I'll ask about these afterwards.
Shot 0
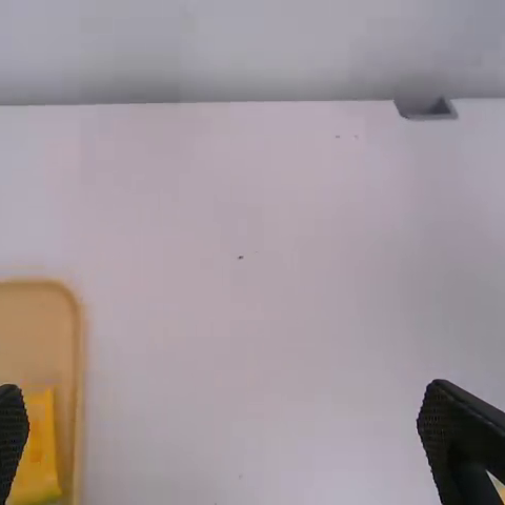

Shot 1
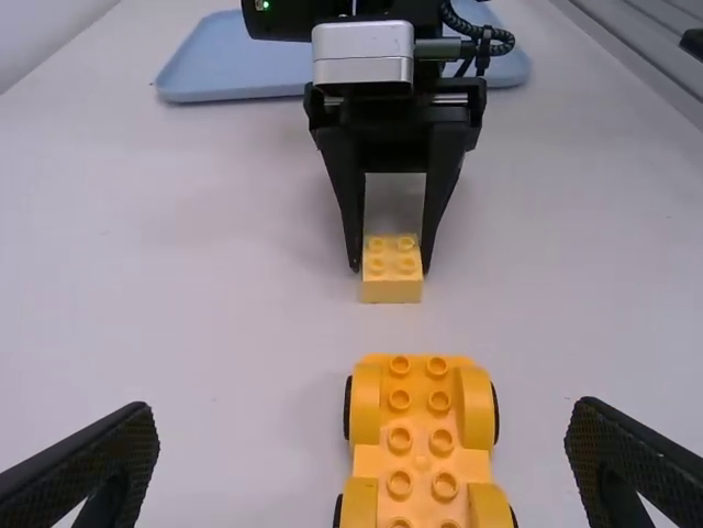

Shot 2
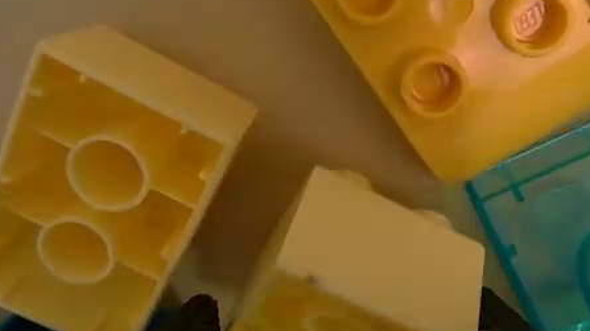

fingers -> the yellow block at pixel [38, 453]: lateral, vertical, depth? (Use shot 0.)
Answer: Left 4 in, down 5 in, forward 3 in
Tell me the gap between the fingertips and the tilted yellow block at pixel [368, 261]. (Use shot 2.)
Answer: 1 in
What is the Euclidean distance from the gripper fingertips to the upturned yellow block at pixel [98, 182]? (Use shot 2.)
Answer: 2 in
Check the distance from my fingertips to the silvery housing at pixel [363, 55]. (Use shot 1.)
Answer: 6 in
